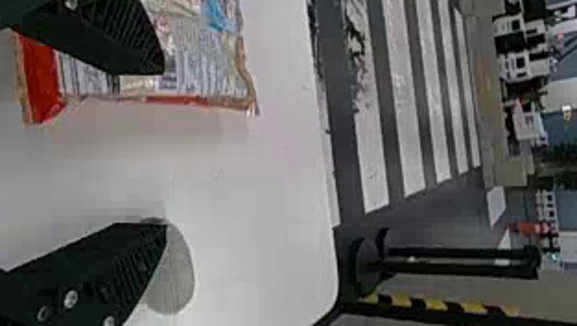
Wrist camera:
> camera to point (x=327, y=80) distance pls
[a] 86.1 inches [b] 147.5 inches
a
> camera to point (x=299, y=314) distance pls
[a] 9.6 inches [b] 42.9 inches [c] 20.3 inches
c
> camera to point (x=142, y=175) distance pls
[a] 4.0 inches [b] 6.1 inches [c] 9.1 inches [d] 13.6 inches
d
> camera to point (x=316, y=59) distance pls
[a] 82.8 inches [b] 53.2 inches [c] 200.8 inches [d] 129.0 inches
a
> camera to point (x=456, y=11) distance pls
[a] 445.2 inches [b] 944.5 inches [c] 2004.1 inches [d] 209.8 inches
d
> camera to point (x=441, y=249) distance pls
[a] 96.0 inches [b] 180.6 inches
a
